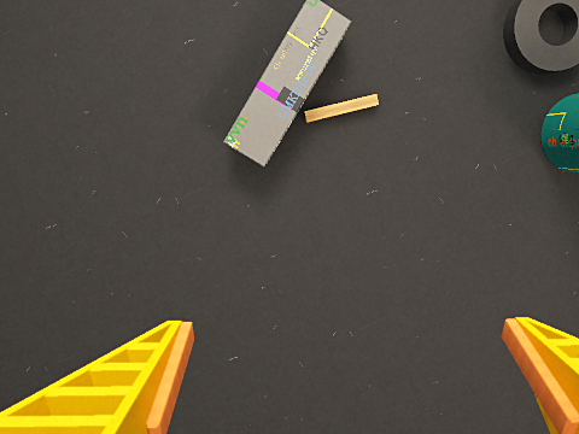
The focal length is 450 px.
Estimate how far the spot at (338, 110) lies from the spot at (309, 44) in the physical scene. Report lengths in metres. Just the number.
0.06
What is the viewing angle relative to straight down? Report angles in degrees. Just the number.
9
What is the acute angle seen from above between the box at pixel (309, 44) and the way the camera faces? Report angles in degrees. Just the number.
32
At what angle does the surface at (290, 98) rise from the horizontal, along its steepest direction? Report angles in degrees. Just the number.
0
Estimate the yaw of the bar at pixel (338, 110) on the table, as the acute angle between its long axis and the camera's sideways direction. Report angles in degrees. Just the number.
14
